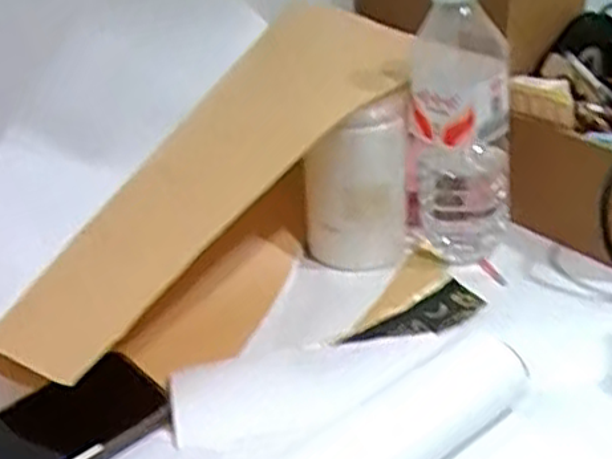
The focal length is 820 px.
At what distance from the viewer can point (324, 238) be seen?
686mm

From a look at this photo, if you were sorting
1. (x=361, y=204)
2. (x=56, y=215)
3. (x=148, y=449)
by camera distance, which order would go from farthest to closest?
(x=56, y=215) → (x=361, y=204) → (x=148, y=449)

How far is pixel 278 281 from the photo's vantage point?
676 mm

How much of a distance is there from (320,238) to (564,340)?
0.698 feet

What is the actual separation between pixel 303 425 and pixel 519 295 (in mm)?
214

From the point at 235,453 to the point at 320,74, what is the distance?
12.78 inches

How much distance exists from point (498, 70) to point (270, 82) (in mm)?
186

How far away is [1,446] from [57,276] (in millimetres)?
124

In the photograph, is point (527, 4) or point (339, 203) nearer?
point (339, 203)

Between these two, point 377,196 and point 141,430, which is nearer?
point 141,430

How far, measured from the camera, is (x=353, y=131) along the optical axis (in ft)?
2.017

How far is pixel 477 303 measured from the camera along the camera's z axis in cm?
61.6

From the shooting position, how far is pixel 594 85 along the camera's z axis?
710 millimetres

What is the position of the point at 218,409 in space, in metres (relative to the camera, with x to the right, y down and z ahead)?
(-0.058, 0.119, 0.543)

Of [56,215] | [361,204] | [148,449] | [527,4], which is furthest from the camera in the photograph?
[56,215]

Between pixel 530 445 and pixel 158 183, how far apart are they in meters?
0.314

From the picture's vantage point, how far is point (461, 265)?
26.64 inches

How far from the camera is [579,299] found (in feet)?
2.037

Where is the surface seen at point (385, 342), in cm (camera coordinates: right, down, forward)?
(5.7, 8.1, 59.2)

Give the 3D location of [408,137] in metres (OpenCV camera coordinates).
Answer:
(0.080, -0.072, 0.645)

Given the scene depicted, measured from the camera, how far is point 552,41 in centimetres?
74.9

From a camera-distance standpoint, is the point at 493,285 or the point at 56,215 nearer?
the point at 493,285

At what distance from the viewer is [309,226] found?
0.684 meters
